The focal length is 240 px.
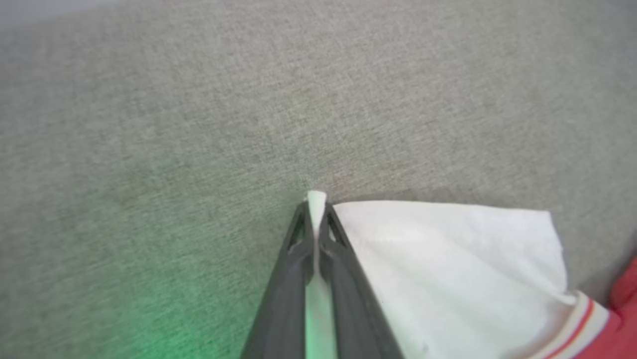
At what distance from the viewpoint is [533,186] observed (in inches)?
5.15

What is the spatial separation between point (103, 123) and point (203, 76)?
46 millimetres

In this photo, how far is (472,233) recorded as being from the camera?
0.111m

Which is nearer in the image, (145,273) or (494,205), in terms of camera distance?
(145,273)

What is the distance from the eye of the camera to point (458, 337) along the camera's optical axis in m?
0.104

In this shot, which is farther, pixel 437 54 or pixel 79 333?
pixel 437 54

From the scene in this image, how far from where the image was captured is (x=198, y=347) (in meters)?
0.097

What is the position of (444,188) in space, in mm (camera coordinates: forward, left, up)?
(122, -63, -8)

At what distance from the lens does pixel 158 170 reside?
0.103 metres

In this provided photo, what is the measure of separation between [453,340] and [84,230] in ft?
0.529

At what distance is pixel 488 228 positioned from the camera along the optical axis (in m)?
0.113

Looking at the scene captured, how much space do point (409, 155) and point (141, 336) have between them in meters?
0.140

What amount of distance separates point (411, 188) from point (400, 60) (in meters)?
0.067

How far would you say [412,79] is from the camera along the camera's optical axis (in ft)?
0.415

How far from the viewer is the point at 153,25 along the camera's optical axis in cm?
10.8

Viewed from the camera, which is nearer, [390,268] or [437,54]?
[390,268]

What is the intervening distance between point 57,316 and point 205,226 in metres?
0.067

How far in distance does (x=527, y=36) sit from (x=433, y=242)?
14.1 cm

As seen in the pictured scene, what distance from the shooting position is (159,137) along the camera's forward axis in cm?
10.4

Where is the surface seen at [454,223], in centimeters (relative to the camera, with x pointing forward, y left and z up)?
(11.2, -6.2, -2.4)

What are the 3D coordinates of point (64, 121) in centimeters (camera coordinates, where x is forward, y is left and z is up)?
(9.8, 10.6, 2.1)
